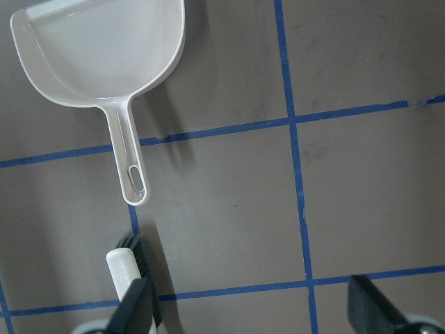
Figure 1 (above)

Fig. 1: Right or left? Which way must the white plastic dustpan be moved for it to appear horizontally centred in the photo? right
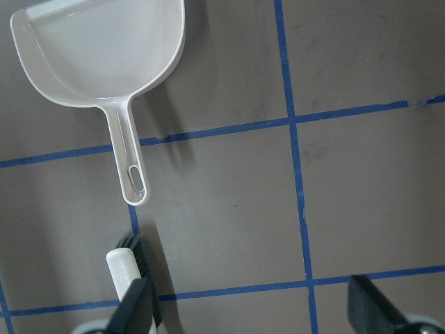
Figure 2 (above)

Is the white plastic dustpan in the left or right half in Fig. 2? left
